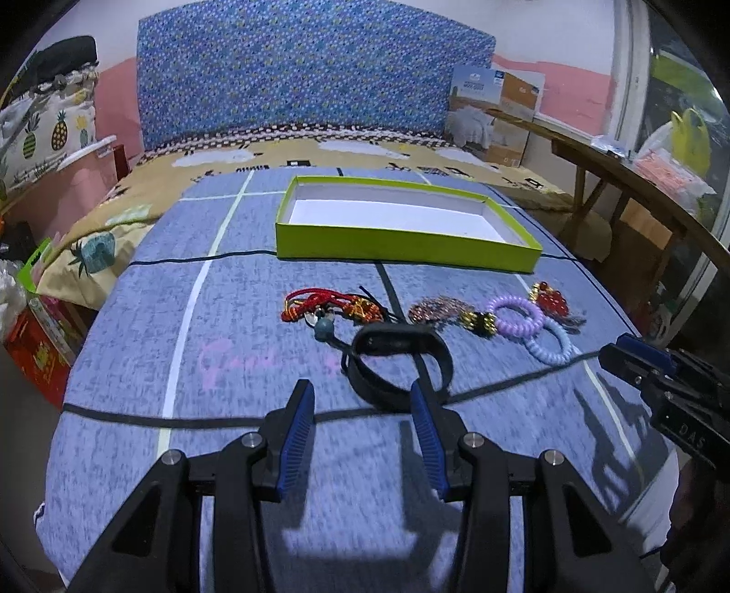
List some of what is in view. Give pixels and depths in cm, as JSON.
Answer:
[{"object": "black wristband", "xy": [400, 365], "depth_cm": 17.2}, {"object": "green box", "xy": [402, 240], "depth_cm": 24.1}, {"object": "blue bedcover", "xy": [227, 346], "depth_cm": 16.7}]

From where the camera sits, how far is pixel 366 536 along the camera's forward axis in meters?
0.097

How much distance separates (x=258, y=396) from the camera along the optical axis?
0.475ft

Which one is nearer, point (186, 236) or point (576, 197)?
point (186, 236)

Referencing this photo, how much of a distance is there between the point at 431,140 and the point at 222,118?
110.7 centimetres

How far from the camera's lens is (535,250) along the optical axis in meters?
0.259

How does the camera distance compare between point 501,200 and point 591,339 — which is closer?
point 591,339

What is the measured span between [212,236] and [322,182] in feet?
0.519

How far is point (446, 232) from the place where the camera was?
317 mm

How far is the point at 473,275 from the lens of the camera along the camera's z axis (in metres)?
0.258

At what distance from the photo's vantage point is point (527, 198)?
723 millimetres

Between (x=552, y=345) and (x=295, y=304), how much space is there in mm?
215

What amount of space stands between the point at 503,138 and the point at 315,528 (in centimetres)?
157.2

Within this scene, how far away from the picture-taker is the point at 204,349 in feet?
0.530

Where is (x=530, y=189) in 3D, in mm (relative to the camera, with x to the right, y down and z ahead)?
(671, -491, 889)

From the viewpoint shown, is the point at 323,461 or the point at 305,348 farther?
the point at 305,348

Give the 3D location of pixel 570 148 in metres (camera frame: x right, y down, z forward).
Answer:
(0.496, -0.391, 0.437)

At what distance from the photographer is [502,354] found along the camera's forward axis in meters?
0.188
